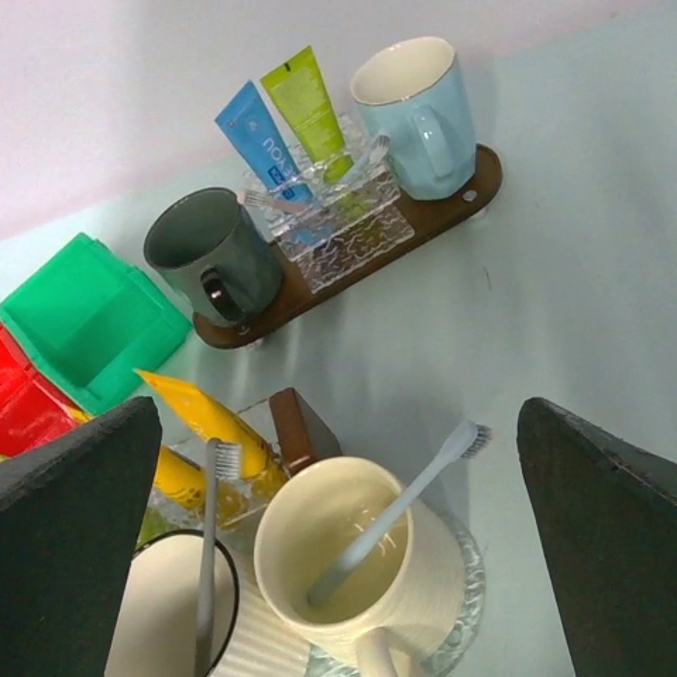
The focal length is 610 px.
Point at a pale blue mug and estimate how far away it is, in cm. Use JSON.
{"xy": [405, 85], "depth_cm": 47.1}
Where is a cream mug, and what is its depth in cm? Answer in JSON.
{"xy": [380, 626], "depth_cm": 28.4}
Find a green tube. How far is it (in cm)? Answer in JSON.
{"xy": [294, 83], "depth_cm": 45.1}
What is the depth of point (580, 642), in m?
0.11
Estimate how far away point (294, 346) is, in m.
0.52
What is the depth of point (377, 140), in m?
0.46
